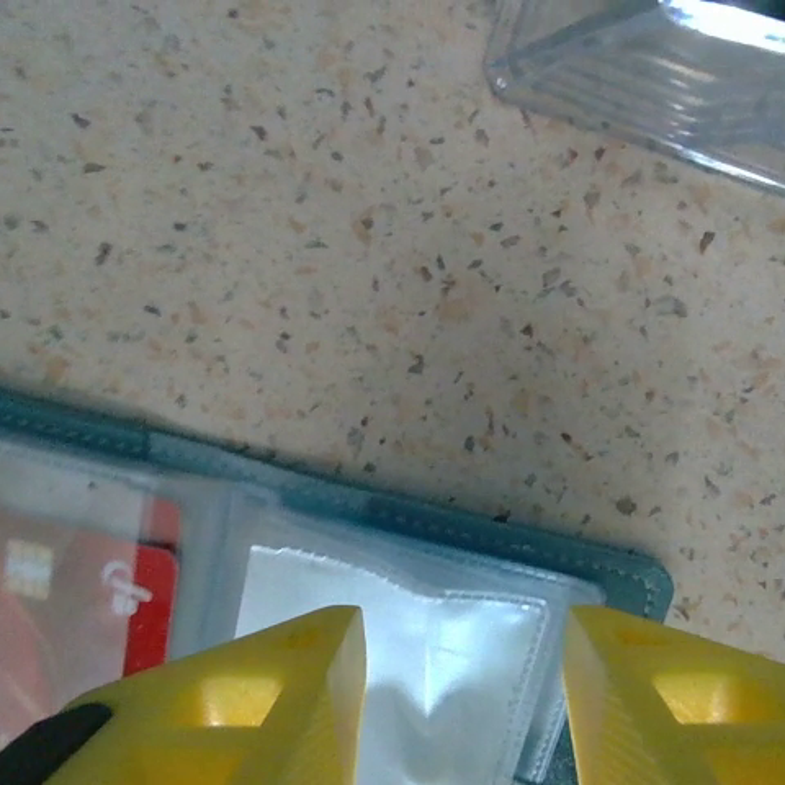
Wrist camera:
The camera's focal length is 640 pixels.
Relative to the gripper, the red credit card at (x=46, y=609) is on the left.
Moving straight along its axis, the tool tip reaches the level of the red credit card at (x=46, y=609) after twenty millimetres.
